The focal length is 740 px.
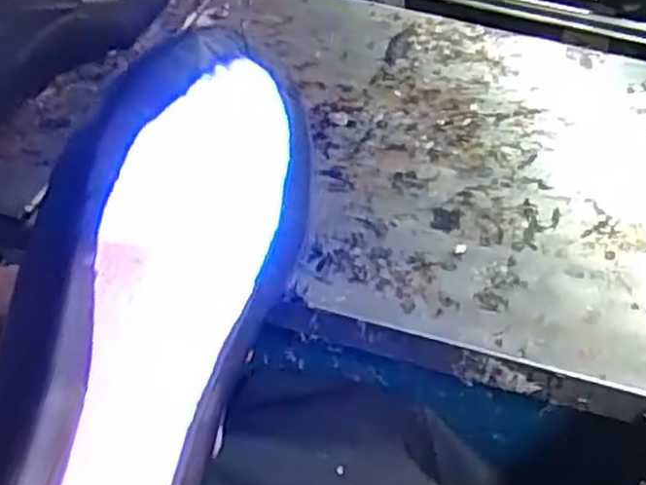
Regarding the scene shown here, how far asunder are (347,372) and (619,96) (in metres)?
0.336

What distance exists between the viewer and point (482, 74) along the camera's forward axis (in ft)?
1.881

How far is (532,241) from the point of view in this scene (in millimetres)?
473

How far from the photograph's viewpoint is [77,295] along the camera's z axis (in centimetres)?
23.8

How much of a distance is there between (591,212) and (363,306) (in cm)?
16.9

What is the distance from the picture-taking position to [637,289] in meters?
0.441

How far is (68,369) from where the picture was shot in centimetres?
23.2

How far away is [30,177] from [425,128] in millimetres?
279

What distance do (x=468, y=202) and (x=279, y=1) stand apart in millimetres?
289

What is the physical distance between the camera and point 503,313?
1.460 ft

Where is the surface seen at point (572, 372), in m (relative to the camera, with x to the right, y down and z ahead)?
(0.148, 0.076, 0.417)

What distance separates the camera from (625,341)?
1.386 feet

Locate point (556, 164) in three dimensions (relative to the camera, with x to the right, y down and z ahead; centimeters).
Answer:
(17.0, -5.7, 50.9)

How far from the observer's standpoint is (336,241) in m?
0.491

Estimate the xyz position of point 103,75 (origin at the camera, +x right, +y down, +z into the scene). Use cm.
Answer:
(-16.1, -13.0, 60.3)

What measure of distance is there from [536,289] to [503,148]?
0.122m

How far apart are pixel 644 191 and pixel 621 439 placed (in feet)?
0.691

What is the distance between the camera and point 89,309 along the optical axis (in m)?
0.237
